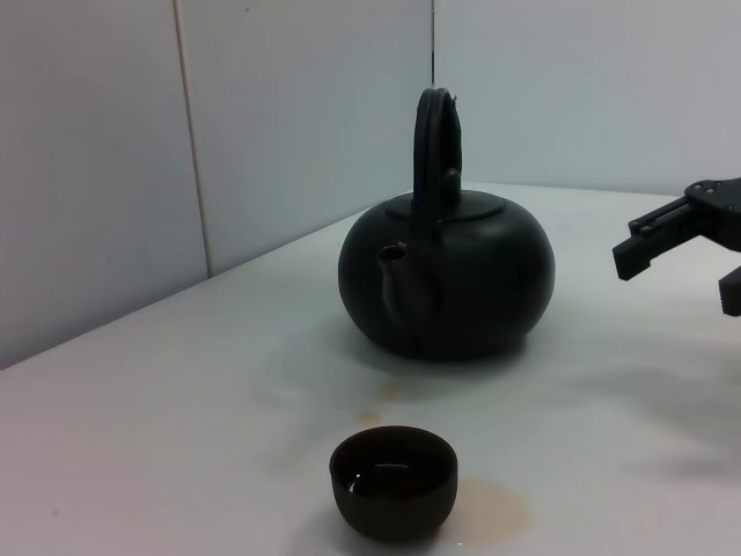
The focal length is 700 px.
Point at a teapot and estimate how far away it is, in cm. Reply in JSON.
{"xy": [446, 266], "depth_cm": 37.3}
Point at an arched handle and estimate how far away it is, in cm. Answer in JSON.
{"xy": [438, 156], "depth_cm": 37.3}
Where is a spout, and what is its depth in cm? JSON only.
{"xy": [410, 300], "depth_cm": 37.8}
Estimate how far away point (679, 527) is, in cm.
28.0
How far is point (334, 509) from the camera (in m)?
0.303
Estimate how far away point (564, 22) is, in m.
0.759
